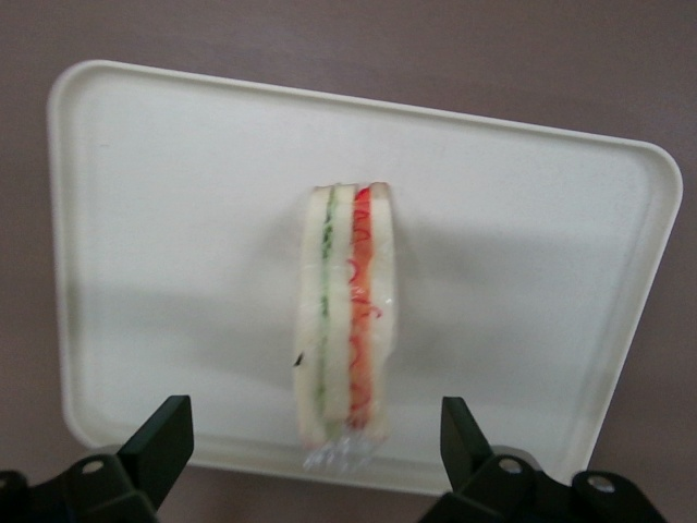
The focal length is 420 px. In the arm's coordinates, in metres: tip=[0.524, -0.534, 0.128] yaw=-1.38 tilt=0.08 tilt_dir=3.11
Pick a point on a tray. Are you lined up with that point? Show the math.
Tray: at (164, 218)
Spot straight below the gripper: (327, 350)
Offset right in the image ≈ -0.108 m
Offset up in the image ≈ 0.058 m
Image right, in the arm's axes = (cos(yaw), sin(yaw)) = (cos(-1.38), sin(-1.38)) = (0.190, -0.982)
Image up, in the arm's axes = (-sin(yaw), cos(yaw)) = (0.982, 0.190)
Move = offset right × image right + offset up × image up = -0.108 × (0.190, -0.982) + 0.058 × (0.982, 0.190) = (0.036, 0.117) m
Goal = tip + move = (0.524, -0.534) + (0.036, 0.117) = (0.560, -0.417) m
Length of the move = √(0.036² + 0.117²) = 0.122 m
Lined up (within 0.02 m)? 0.122 ≥ 0.02, so no
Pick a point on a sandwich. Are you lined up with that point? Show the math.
Sandwich: at (347, 316)
Spot straight below the gripper: (327, 350)
Offset right in the image ≈ 0.010 m
Offset up in the image ≈ 0.014 m
Image right, in the arm's axes = (cos(yaw), sin(yaw)) = (cos(-1.38), sin(-1.38)) = (0.190, -0.982)
Image up, in the arm's axes = (-sin(yaw), cos(yaw)) = (0.982, 0.190)
Move = offset right × image right + offset up × image up = 0.010 × (0.190, -0.982) + 0.014 × (0.982, 0.190) = (0.016, -0.007) m
Goal = tip + move = (0.524, -0.534) + (0.016, -0.007) = (0.540, -0.541) m
Length of the move = √(0.016² + (-0.007)²) = 0.017 m
Lined up (within 0.02 m)? 0.017 < 0.02, so yes
